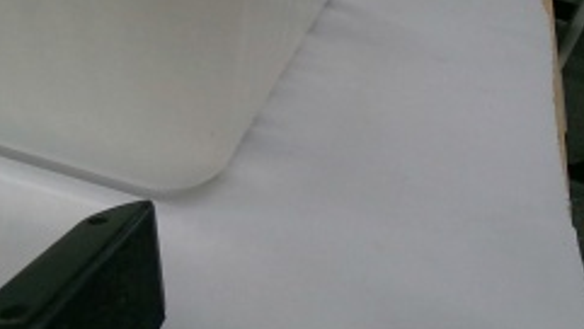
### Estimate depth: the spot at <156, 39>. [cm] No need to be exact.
14 cm

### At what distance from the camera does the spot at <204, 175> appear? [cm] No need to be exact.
18 cm

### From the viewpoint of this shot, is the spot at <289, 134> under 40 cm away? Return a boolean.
true

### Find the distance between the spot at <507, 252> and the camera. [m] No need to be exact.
0.19 m

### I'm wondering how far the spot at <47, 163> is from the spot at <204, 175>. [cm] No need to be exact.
6 cm

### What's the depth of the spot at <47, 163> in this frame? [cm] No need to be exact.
19 cm

